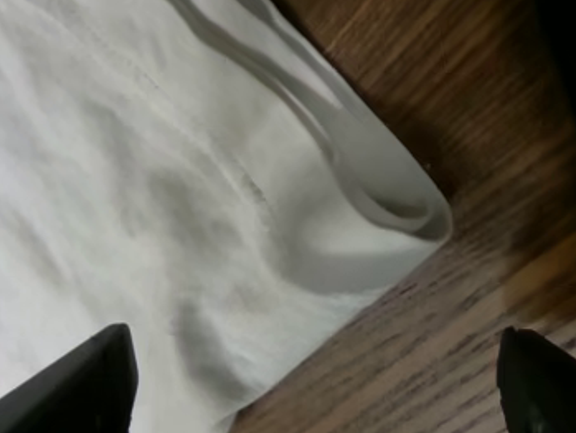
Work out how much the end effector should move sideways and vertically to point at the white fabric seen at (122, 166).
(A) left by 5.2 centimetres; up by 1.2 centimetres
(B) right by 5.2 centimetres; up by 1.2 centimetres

A

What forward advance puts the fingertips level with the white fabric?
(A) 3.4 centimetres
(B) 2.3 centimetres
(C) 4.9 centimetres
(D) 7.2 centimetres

C

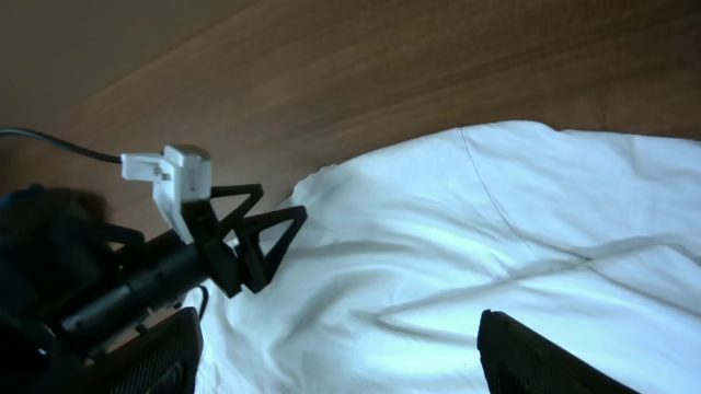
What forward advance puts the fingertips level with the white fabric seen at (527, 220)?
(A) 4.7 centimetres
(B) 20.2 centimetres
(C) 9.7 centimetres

B

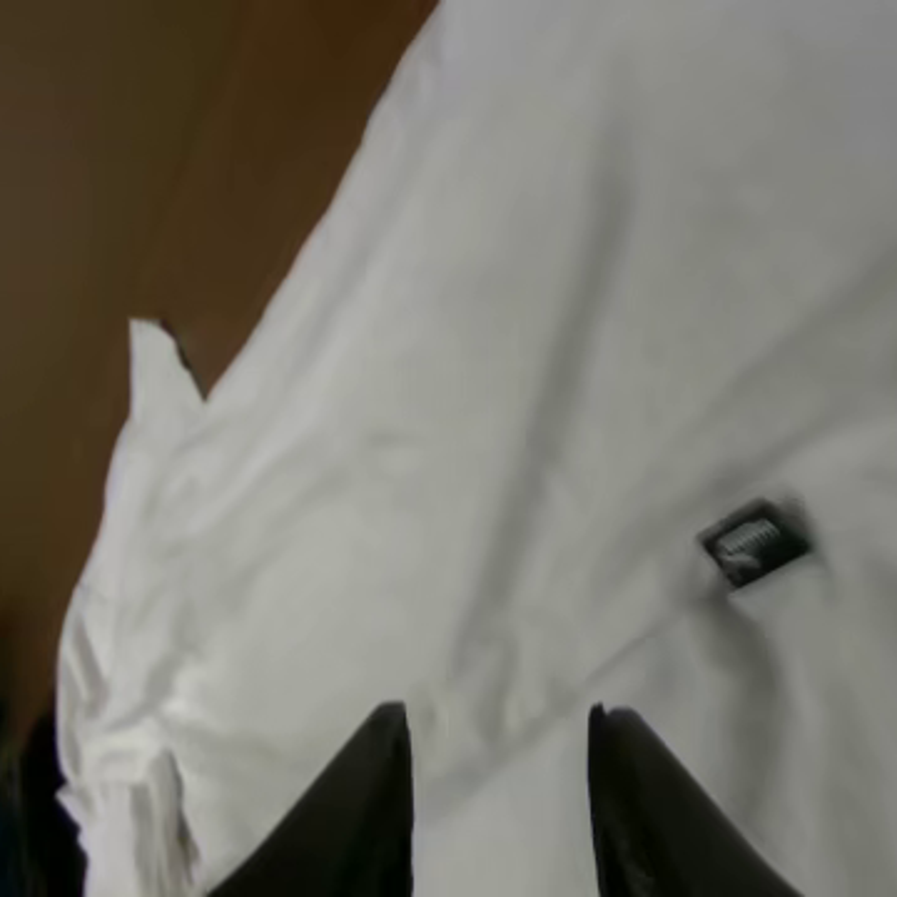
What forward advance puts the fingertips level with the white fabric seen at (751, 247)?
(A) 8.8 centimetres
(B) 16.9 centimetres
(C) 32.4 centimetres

A

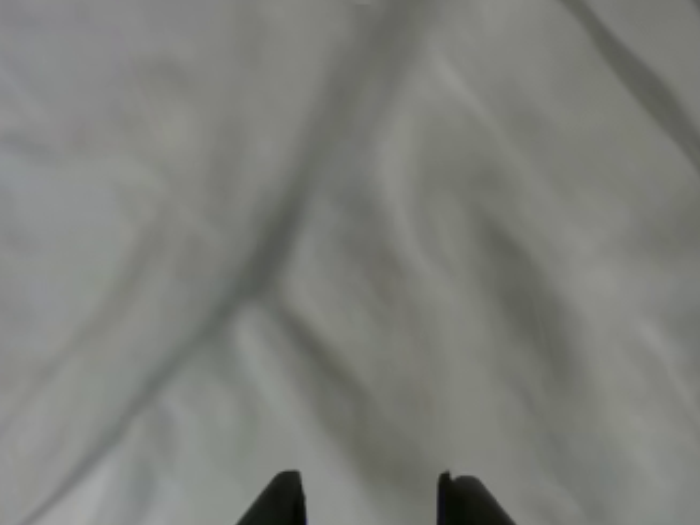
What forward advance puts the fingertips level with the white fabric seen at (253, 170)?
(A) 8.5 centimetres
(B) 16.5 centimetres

A

